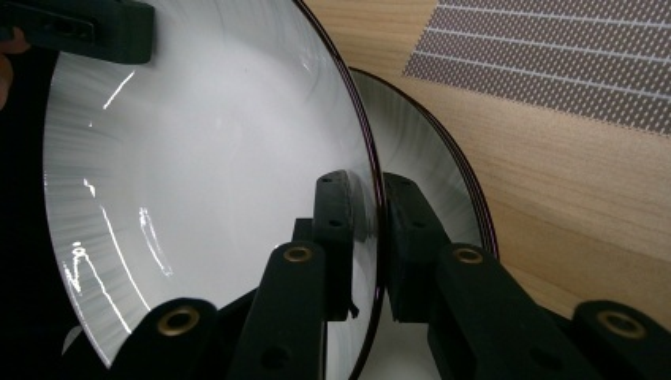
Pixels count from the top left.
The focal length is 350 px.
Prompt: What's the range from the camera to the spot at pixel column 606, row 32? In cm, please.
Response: Approx. 12.8 centimeters

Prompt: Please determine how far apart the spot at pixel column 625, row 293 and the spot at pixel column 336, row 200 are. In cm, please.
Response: Approx. 9.9 centimeters

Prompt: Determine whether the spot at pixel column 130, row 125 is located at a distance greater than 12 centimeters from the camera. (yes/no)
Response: Yes

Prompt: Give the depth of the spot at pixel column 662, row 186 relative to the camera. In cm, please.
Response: Approx. 11.0 centimeters

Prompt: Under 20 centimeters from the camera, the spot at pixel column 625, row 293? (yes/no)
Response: Yes

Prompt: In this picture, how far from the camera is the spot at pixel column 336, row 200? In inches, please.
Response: Approx. 3.5 inches

